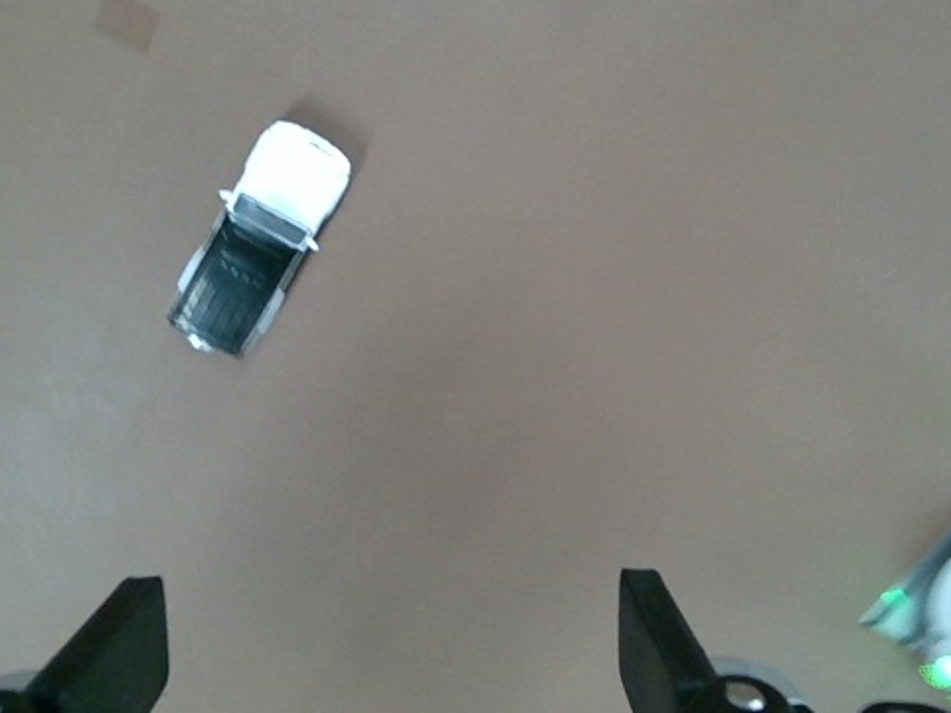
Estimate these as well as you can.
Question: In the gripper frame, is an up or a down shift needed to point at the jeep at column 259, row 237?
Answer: up

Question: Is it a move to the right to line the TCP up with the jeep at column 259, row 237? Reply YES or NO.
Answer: NO

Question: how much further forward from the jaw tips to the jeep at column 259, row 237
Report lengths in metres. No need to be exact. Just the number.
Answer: 0.25

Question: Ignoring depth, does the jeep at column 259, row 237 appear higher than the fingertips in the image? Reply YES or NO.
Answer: YES

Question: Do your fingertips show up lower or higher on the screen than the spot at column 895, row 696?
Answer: higher

